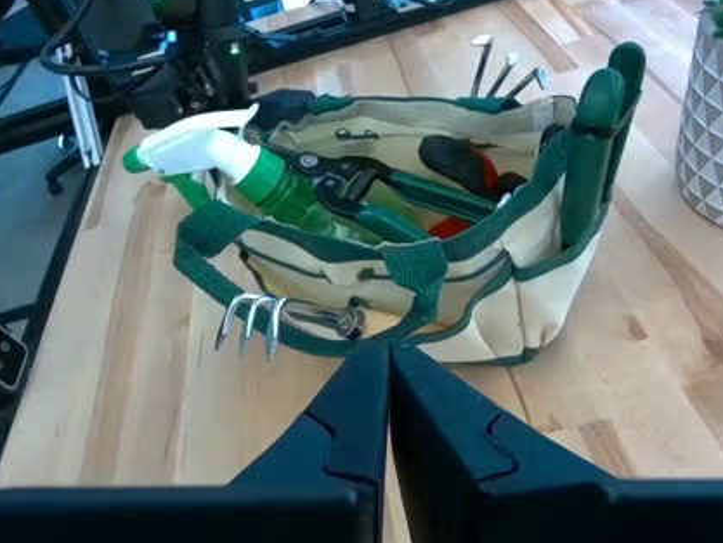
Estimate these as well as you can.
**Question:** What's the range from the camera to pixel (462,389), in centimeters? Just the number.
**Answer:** 8.3

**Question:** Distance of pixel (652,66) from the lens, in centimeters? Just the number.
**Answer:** 53.5

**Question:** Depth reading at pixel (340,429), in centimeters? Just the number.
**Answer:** 6.9

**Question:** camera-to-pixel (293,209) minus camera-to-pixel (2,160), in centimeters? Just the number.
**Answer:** -240.7

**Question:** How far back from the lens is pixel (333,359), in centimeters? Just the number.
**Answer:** 38.9

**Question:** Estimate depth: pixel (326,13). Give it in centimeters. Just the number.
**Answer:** 75.8

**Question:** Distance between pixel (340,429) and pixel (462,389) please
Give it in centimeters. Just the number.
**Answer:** 2.2

